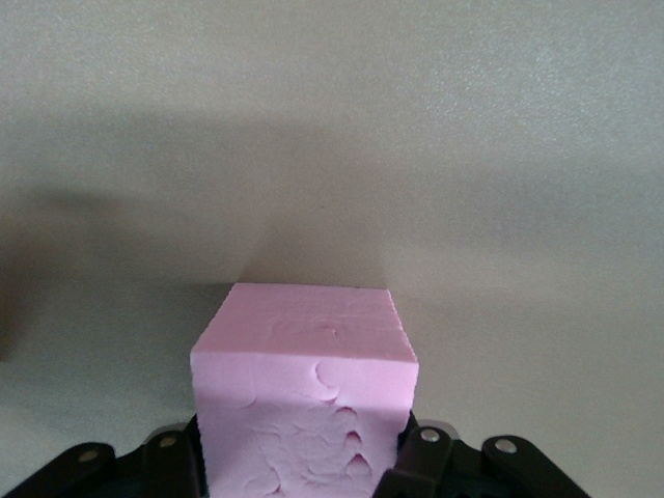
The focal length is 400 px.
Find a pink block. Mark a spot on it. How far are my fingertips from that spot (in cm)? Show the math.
Where the fingertips would meet: pixel (308, 396), depth ≈ 16.4 cm
Pink block: pixel (305, 368), depth ≈ 10.7 cm
Forward = object depth − fingertip depth = 10.7 − 16.4 = -5.7 cm
Right of the fingertips ≈ 0.3 cm
Down from the fingertips ≈ -2.8 cm
Straight-line distance = √(forward² + right² + down²) = √((-5.7)² + 0.3² + (-2.8)²) = 6.4 cm
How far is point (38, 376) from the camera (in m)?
0.182
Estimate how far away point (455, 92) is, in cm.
14.2
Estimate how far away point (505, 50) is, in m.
0.138
